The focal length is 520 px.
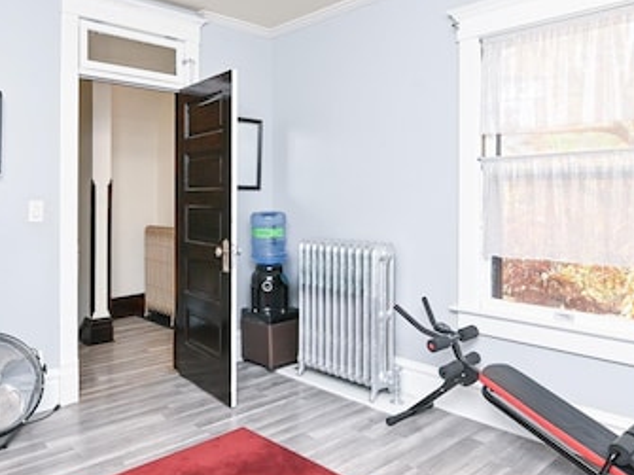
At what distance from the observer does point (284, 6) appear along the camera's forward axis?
394 cm

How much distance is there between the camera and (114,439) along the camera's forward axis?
2.91 metres

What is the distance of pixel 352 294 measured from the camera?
377 cm

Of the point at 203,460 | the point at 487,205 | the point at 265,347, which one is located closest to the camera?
the point at 203,460

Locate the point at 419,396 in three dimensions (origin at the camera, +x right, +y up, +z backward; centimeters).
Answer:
(66, -105, -366)

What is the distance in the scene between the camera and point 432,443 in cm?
307

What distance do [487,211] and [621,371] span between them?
1.07 metres

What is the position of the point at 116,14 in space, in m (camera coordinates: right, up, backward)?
(-1.43, 1.59, -3.46)

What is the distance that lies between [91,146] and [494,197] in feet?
12.7

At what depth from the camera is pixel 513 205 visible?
10.4ft

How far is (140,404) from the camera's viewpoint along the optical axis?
11.2ft

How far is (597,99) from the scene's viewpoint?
2847mm

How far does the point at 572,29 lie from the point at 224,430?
118 inches

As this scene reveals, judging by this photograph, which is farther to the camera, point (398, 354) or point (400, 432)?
point (398, 354)

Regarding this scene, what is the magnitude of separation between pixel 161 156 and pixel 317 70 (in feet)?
8.33

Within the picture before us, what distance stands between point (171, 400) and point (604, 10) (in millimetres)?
3456

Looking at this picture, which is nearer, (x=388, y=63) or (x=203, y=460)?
(x=203, y=460)

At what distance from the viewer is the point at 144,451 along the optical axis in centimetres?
281

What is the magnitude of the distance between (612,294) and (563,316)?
0.91ft

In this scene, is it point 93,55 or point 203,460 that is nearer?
point 203,460

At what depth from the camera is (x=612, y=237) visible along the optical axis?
2.85 m

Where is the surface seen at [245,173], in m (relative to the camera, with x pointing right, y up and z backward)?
(-0.64, 0.56, -4.41)

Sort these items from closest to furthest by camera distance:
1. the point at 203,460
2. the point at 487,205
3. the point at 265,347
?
the point at 203,460, the point at 487,205, the point at 265,347
